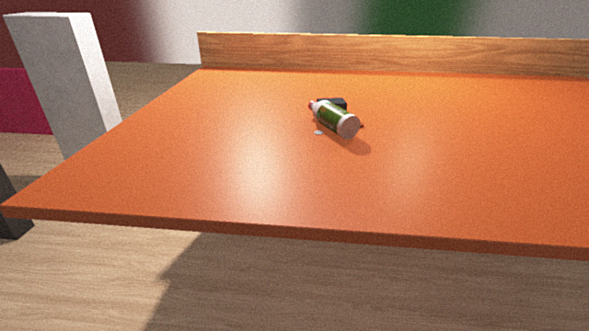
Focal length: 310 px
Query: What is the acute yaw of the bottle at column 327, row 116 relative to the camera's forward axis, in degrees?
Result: Roughly 29°
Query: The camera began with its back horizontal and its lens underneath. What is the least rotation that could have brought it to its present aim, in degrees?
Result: Roughly 59°
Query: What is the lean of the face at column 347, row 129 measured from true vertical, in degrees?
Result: Roughly 0°
